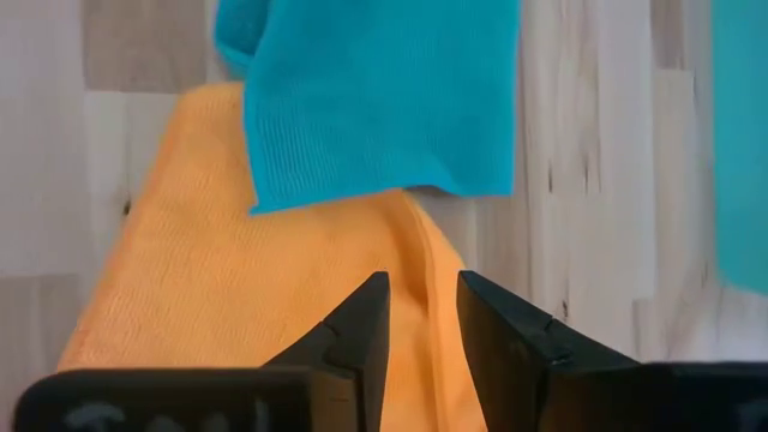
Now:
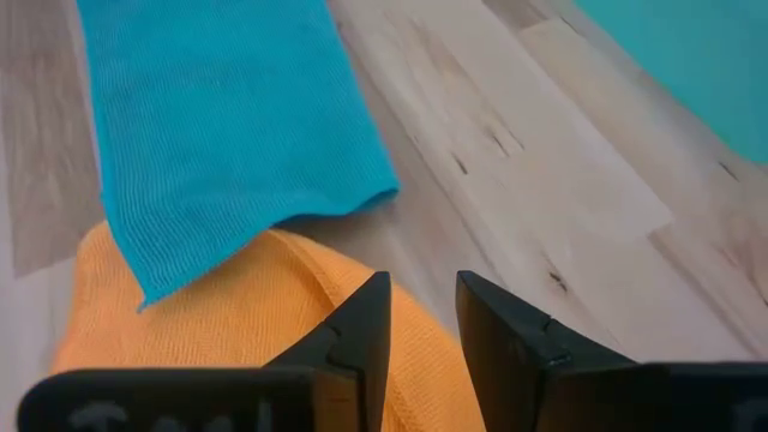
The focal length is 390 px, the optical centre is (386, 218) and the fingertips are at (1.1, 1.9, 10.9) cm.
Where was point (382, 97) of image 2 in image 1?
[522, 74]
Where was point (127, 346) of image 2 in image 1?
[217, 228]
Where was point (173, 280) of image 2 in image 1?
[292, 197]
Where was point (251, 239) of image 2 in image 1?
[378, 190]
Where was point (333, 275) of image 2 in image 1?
[435, 254]
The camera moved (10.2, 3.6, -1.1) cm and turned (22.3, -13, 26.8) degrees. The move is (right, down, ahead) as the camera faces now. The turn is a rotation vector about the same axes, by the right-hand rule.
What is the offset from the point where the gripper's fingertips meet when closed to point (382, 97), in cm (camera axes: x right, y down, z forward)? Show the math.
In image 1: (522, 74)
Lens distortion: small
With the camera's turn undone = (522, 74) rotated by (-22.3, 13, -26.8) degrees = (562, 157)
Shift in x = 562 - 382 = 180 px
Pixels from centre = 562 - 386 = 176 px
Depth = (focal length × move right - pixels from centre × move ahead) / shift = (390 × 10.2 - 176 × (-1.1)) / 180 = (3978 - (-193.6)) / 180 = 4171.6 / 180 = 23.2 cm
Right of the camera = (x - centre x) × depth / focal length = (382 - 386) × 23.2 / 390 = -0.2 cm
Down from the camera = (y - centre y) × depth / focal length = (97 - 218) × 23.2 / 390 = -7.2 cm
Offset = (right, down, depth) - fingertips = (-0.2, -7.2, 23.2) - (1.1, 1.9, 10.9) = (-1.3, -9.1, 12.3) cm
Between the fingers? no
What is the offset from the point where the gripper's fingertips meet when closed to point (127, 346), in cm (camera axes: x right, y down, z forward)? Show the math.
In image 1: (217, 228)
Lens distortion: small
With the camera's turn undone = (217, 228) rotated by (-22.3, 13, -26.8) degrees = (358, 441)
Shift in x = 358 - 127 = 231 px
Pixels from centre = 358 - 386 = -28 px
Depth = (focal length × move right - pixels from centre × move ahead) / shift = (390 × 10.2 - (-28) × (-1.1)) / 231 = (3978 - 30.8) / 231 = 3947.2 / 231 = 17.1 cm
Right of the camera ≈ -11.5 cm
Down from the camera ≈ 5.7 cm
Offset = (right, down, depth) - fingertips = (-11.5, 5.7, 17.1) - (1.1, 1.9, 10.9) = (-12.6, 3.8, 6.2) cm
Between the fingers? no
